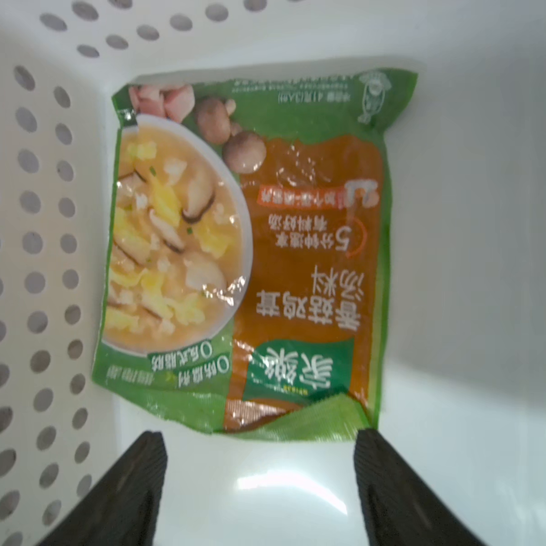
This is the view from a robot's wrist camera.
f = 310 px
The hand-frame displacement from the fingertips to the white basket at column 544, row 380 is 101mm to the right, 7mm up and 20mm forward.
